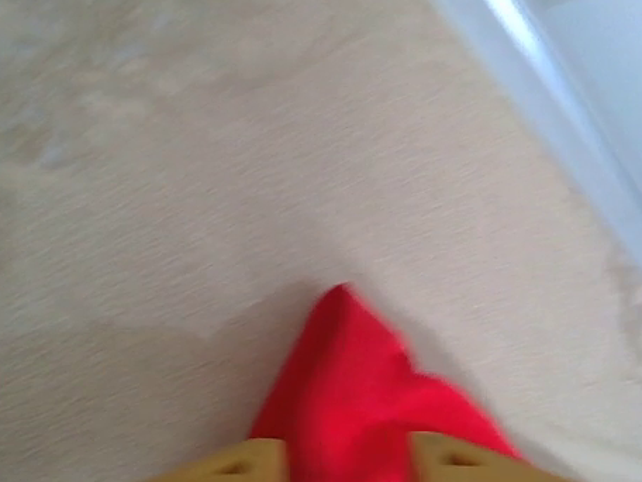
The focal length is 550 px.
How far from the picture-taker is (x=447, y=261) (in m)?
0.151

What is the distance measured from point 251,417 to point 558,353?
11.8 cm

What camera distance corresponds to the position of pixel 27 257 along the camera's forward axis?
0.300 ft

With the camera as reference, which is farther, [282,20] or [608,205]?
[608,205]

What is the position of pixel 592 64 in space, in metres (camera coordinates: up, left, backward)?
(0.089, -0.137, -0.275)

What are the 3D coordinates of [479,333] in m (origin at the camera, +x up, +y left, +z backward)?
(-0.027, -0.047, -0.159)

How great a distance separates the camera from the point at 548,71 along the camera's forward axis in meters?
0.185

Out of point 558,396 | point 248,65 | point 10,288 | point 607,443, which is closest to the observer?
point 10,288

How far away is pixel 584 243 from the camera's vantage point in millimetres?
193

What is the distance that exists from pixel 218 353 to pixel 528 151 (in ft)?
0.385

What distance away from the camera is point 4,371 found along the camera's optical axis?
90 millimetres

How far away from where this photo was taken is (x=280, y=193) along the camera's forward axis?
0.393 ft

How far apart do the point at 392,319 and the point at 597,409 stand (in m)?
0.115

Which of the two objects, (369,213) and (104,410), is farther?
(369,213)

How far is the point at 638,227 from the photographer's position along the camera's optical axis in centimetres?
23.3

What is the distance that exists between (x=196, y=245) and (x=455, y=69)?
3.50 inches

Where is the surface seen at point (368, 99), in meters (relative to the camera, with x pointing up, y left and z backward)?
(0.034, -0.011, -0.134)

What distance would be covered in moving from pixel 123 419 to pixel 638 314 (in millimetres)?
204

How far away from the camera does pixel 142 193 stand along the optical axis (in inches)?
4.04

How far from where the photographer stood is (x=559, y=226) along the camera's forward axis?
0.183 metres

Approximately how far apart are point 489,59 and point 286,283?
0.095m

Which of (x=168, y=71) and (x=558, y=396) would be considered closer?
(x=168, y=71)

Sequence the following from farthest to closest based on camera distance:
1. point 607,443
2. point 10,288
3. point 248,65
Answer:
1. point 607,443
2. point 248,65
3. point 10,288
